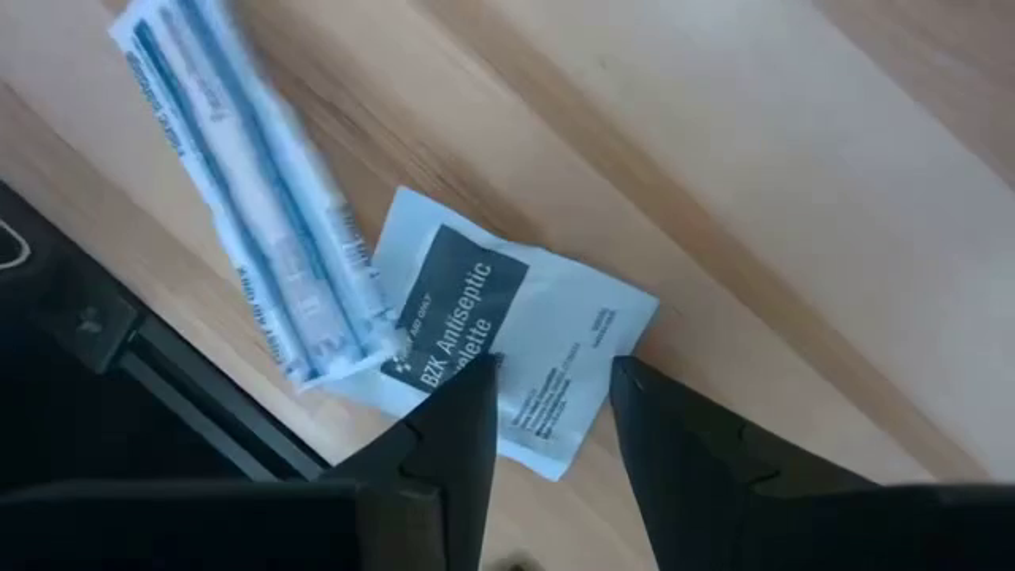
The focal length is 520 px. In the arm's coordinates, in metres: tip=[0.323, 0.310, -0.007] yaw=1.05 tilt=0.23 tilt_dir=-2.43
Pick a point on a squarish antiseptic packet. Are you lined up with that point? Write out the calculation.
Squarish antiseptic packet: pixel (508, 357)
Spot straight below the gripper: (561, 377)
Gap right in the picture ≈ -0.010 m
Gap up in the picture ≈ 0.006 m
Picture right, in the arm's axes = (cos(yaw), sin(yaw)) = (cos(1.05), sin(1.05)) = (0.498, 0.867)
Picture up, in the arm's axes = (-sin(yaw), cos(yaw)) = (-0.867, 0.498)
Move = gap right × picture right + gap up × picture up = -0.010 × (0.498, 0.867) + 0.006 × (-0.867, 0.498) = (-0.010, -0.006) m
New position = tip + move = (0.323, 0.310) + (-0.010, -0.006) = (0.313, 0.304) m
Distance to move = √((-0.010)² + (-0.006)²) = 0.012 m
Lined up (within 0.02 m)? 0.012 < 0.02, so yes
